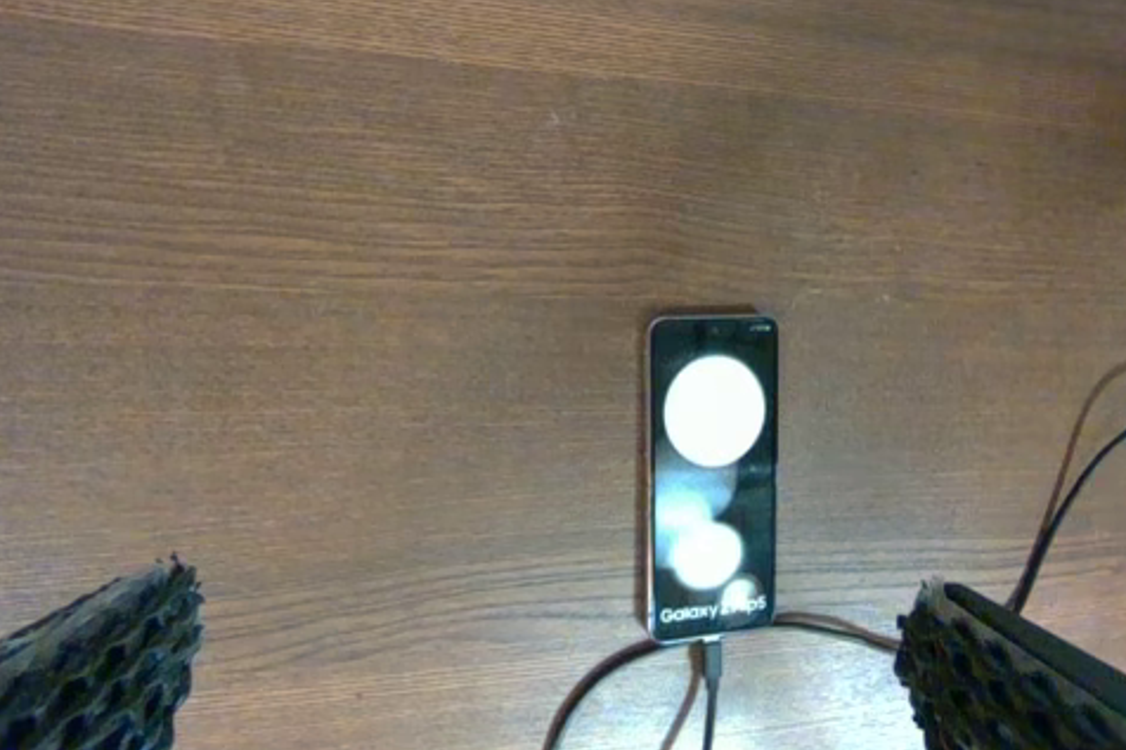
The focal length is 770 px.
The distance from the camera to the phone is 38.2 centimeters.
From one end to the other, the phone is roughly 16.3 centimeters.
